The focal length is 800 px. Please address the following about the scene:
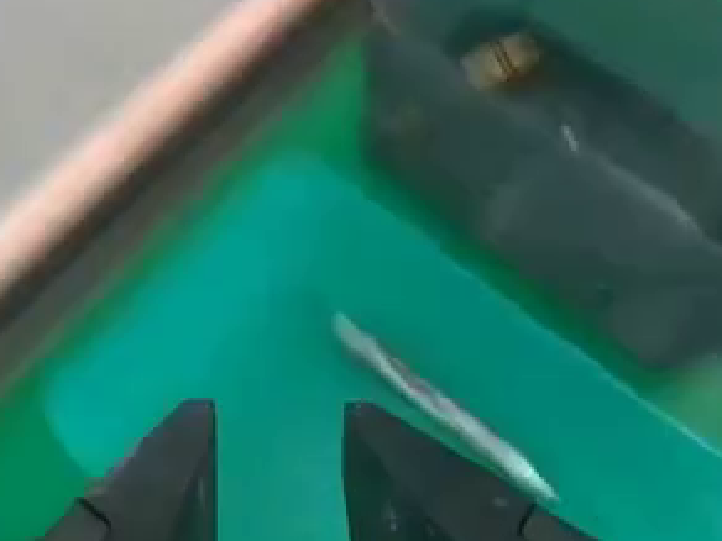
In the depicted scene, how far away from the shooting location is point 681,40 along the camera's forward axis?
38.6cm

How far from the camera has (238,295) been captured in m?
0.31

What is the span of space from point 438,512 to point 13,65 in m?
1.46

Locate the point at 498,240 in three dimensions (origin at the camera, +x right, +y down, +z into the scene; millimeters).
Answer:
(54, -12, 345)

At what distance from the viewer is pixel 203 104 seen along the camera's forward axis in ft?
1.11

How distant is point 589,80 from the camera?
1.330ft

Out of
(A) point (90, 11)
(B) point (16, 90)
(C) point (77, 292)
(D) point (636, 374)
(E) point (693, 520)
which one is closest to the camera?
(E) point (693, 520)

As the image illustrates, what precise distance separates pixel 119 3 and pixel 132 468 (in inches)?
60.18

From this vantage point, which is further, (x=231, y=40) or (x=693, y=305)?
(x=231, y=40)

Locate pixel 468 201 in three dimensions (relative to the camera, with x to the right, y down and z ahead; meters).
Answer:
(0.041, -0.028, 0.336)

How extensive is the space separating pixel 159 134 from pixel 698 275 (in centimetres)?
20.4

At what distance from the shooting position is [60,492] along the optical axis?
0.27m

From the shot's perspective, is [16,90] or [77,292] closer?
[77,292]

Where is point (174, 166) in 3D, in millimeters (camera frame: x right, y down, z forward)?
(-79, -44, 332)

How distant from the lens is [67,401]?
24.9 centimetres

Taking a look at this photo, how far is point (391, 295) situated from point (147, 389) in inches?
3.82

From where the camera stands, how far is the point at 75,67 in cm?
136.2

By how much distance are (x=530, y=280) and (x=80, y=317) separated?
0.18m

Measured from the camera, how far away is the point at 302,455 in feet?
0.96

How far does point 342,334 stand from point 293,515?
0.235 ft

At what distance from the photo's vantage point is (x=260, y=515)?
0.28 meters

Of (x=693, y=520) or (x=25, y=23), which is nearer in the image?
(x=693, y=520)

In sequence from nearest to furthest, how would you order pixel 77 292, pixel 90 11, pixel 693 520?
pixel 693 520
pixel 77 292
pixel 90 11
